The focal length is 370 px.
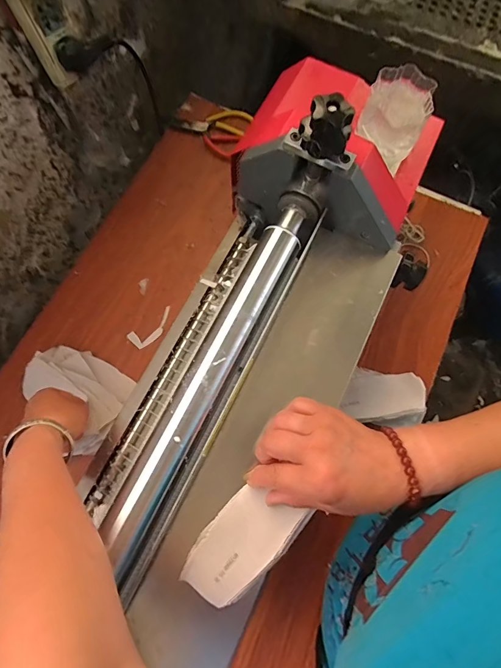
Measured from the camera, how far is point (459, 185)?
107.7cm

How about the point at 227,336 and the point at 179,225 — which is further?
the point at 179,225

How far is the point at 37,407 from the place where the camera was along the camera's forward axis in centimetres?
38.5

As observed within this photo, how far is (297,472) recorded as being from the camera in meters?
0.29

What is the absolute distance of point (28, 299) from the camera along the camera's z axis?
2.307ft

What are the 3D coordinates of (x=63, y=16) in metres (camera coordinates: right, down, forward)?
(-0.235, -0.399, 0.465)

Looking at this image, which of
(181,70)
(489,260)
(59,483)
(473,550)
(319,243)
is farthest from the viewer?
(489,260)

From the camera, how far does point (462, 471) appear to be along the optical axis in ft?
0.98

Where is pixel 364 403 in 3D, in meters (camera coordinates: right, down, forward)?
(0.162, 0.099, 0.527)

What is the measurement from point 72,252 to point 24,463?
0.56 metres

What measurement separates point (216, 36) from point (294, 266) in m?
0.92

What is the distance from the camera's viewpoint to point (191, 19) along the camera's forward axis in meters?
0.82

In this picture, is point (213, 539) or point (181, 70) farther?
point (181, 70)

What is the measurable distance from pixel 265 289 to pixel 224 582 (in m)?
0.27

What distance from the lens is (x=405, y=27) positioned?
0.68 metres

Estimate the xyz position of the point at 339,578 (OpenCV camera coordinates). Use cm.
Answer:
(9.8, 27.1, 40.9)

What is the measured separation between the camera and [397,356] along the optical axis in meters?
0.59

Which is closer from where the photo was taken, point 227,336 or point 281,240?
point 227,336

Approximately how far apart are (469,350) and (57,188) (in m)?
1.35

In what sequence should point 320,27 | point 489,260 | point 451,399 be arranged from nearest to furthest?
1. point 320,27
2. point 489,260
3. point 451,399

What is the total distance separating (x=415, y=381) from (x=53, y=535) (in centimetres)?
47.2

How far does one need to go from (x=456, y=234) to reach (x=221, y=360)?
1.735 ft

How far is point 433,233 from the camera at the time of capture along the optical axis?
0.65 meters
